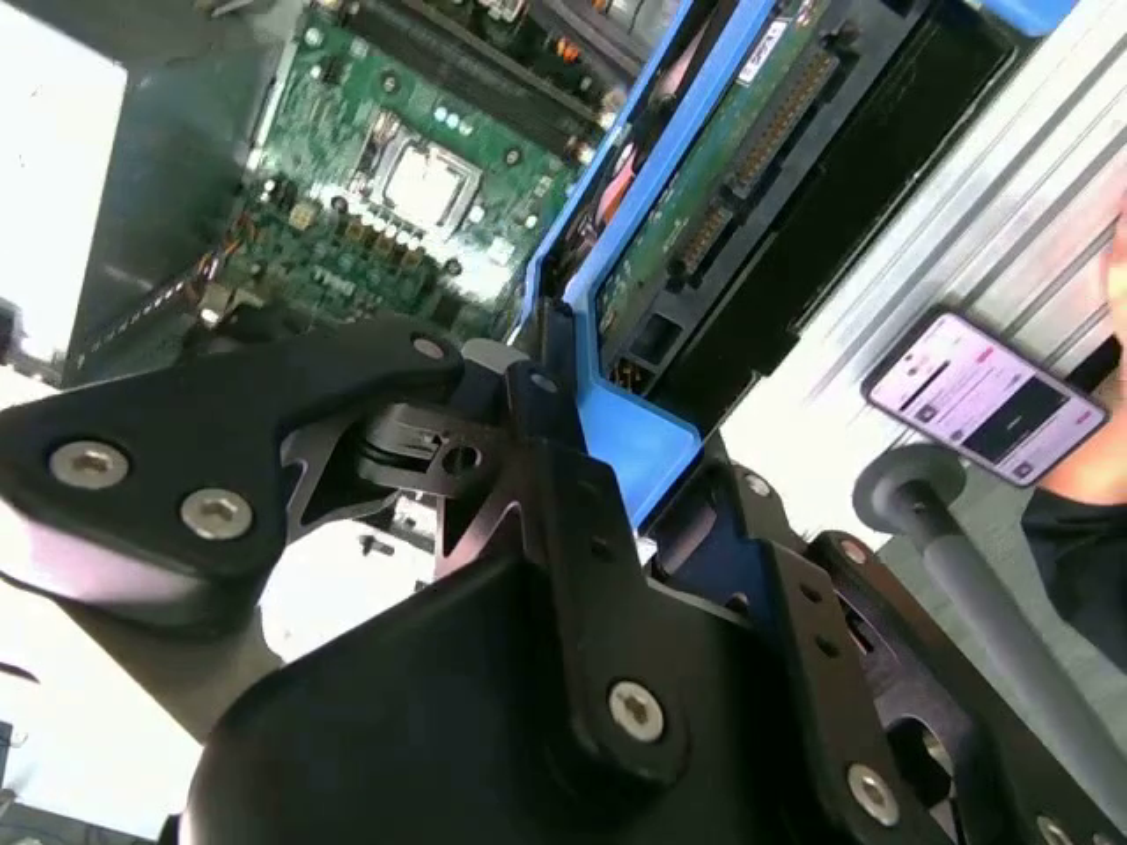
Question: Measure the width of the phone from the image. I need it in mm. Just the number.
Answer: 76

